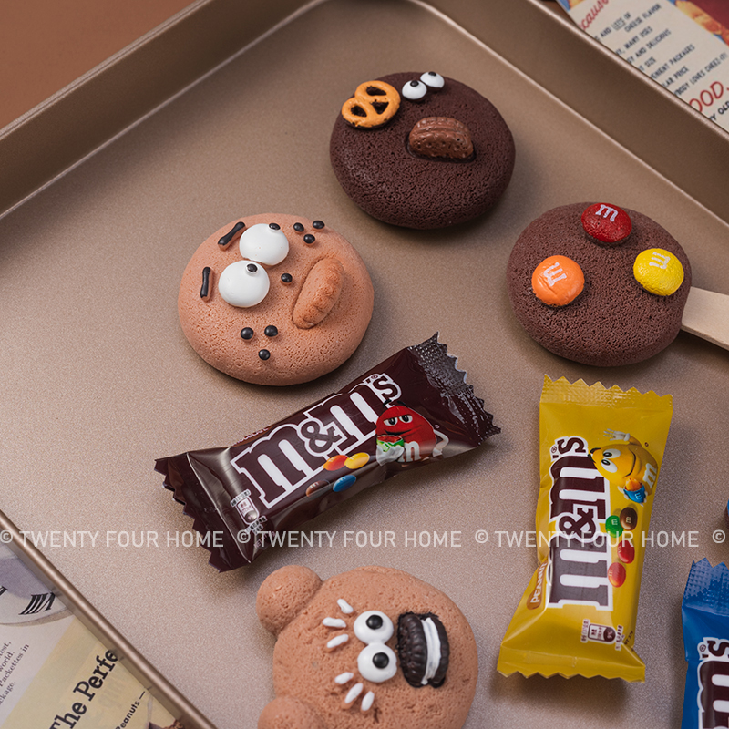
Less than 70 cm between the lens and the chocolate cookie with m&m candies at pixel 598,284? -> yes
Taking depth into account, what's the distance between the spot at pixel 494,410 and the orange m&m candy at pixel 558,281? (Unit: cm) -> About 4.0 cm, straight-line.
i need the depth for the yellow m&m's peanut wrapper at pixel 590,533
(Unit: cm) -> I'd estimate 30.5 cm.
